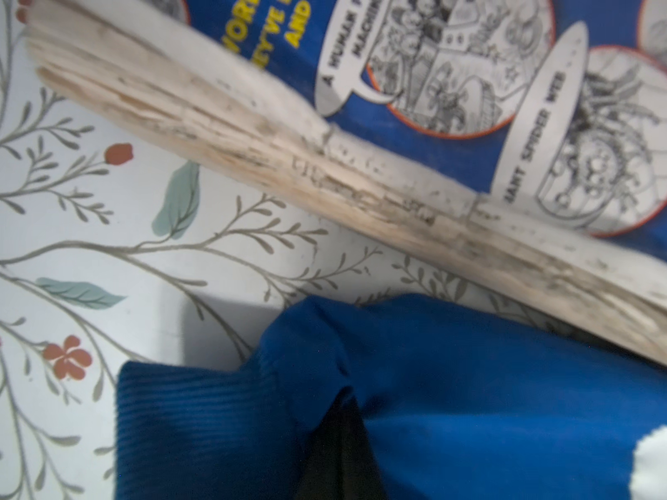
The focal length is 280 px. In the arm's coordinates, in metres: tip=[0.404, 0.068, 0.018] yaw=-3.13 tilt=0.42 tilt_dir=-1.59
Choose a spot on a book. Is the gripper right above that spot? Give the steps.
Book: pixel (459, 143)
Where the gripper would land: (338, 401)
Offset right in the image ≈ 0.027 m
Offset up in the image ≈ 0.075 m
Image right, in the arm's axes = (cos(yaw), sin(yaw)) = (cos(-3.13), sin(-3.13)) = (-1.000, -0.012)
Image up, in the arm's axes = (-sin(yaw), cos(yaw)) = (0.012, -1.000)
Move = offset right × image right + offset up × image up = 0.027 × (-1.000, -0.012) + 0.075 × (0.012, -1.000) = (-0.026, -0.075) m
Target = tip + move = (0.404, 0.068) + (-0.026, -0.075) = (0.378, -0.007) m
Distance to move = √((-0.026)² + (-0.075)²) = 0.079 m
Lined up (within 0.02 m)? 0.079 ≥ 0.02, so no
